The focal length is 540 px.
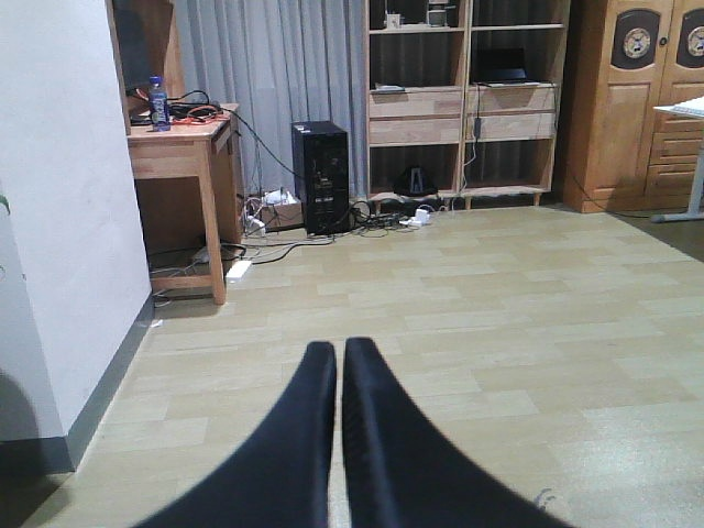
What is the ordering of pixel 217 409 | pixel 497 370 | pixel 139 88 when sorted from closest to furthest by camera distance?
1. pixel 217 409
2. pixel 497 370
3. pixel 139 88

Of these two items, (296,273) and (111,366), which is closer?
(111,366)

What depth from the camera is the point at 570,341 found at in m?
1.96

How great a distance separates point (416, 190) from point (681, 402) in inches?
81.01

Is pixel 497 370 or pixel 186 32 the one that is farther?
pixel 186 32

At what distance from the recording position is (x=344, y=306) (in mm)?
2278

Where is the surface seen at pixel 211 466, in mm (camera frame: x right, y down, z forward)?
(-334, 586, 1421)

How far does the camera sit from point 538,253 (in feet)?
9.16

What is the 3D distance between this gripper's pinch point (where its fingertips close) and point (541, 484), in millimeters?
1427

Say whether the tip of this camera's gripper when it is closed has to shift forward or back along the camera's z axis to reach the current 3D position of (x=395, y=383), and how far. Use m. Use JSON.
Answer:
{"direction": "back", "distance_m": 0.026}

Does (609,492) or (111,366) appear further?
(111,366)

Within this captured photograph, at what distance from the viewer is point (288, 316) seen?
2203mm

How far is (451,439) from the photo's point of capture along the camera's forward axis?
4.902ft

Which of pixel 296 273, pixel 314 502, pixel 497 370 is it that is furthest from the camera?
pixel 296 273

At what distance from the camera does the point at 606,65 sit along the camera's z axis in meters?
3.10

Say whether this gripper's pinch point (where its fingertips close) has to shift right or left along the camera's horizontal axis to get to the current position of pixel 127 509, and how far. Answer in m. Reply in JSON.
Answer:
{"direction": "left", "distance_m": 0.507}

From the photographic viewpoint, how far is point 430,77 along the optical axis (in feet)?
11.70

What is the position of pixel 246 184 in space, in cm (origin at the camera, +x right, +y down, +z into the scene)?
(-64.1, -38.9, 372.6)

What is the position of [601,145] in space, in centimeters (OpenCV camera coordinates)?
(155.1, -56.8, 327.0)

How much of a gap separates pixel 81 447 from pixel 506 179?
3152 mm

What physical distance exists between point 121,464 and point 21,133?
0.87 m

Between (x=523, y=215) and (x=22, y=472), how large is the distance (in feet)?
9.59

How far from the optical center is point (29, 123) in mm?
1287

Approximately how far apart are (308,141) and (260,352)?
4.588 ft

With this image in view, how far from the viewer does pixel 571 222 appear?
3.26m

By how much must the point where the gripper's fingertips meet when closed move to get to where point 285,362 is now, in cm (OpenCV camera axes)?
(-19.0, 39.0, 176.2)

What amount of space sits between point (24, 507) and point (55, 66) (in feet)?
3.64
